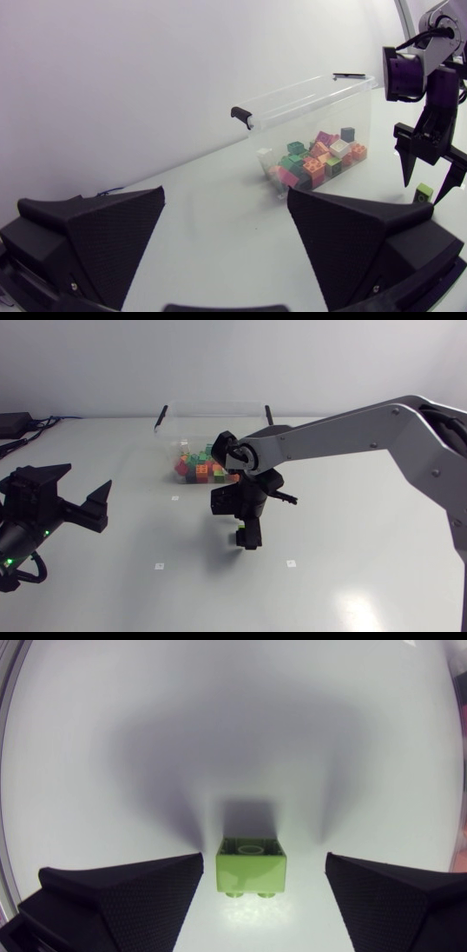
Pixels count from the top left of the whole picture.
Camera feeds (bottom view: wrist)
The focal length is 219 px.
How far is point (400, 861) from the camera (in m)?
0.137
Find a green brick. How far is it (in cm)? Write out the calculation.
Position in the image: (252, 866)
Endpoints: (215, 866), (285, 868)
Size in the image = sqrt((285 - 215)^2 + (868 - 866)^2) = 70 px
Actual size: about 3.1 cm
Depth = focal length * actual size / size in the image = 219 * 3.1 / 70 = 9.7 cm
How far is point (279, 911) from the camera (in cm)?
13.1
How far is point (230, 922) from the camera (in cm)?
12.9
